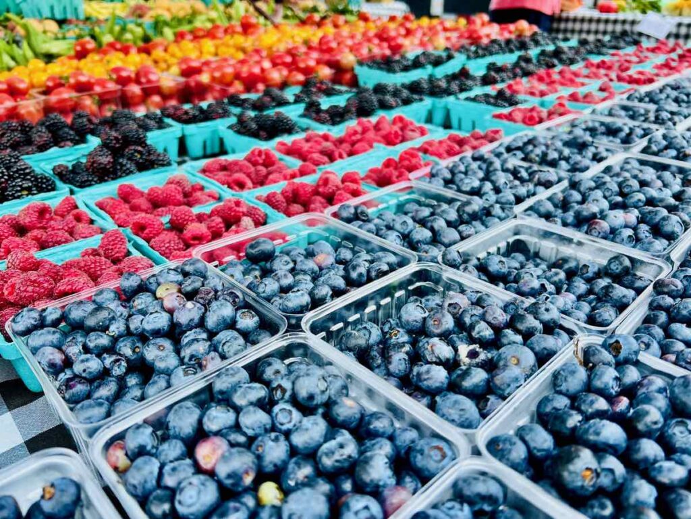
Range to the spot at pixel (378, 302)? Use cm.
About 43.0 cm.
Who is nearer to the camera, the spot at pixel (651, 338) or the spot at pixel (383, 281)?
The spot at pixel (651, 338).
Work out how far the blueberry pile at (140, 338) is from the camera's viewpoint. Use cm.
About 38.1 cm.
